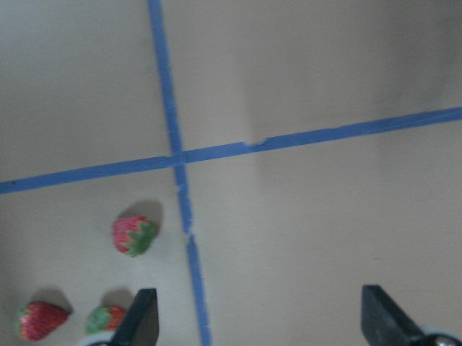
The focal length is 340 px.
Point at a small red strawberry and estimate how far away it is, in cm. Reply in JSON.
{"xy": [39, 317], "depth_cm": 26.9}
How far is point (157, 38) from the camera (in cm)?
25.1
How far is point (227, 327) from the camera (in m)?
0.290
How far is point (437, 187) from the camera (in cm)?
26.5
